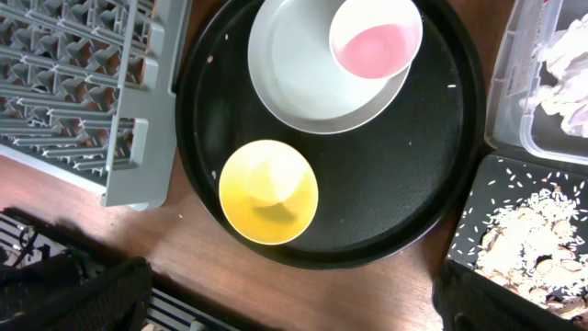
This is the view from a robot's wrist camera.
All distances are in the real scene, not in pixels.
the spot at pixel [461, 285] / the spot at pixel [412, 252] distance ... 11.7 inches
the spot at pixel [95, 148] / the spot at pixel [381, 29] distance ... 16.4 inches
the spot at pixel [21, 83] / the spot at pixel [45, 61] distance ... 2.5 inches
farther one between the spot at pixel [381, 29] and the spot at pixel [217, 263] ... The spot at pixel [217, 263]
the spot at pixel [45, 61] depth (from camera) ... 17.6 inches
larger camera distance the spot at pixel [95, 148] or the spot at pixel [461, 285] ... The spot at pixel [95, 148]
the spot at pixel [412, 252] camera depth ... 13.9 inches
